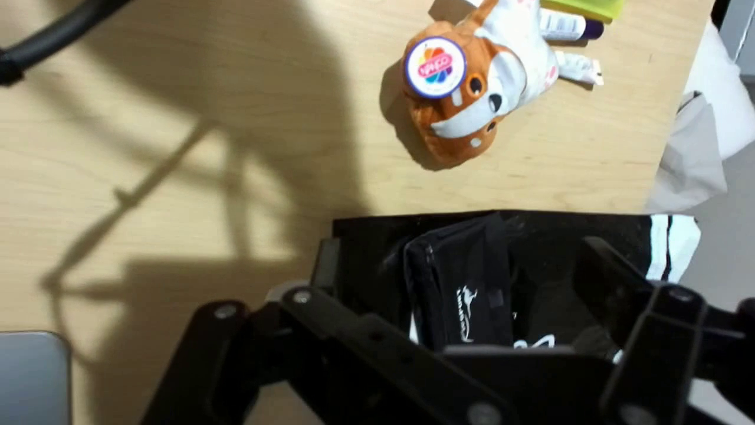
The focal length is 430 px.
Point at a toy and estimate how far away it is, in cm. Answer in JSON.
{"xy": [513, 71], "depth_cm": 29.3}
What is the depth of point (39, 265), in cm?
28.7
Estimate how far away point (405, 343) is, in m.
0.09
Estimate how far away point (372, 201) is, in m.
0.36
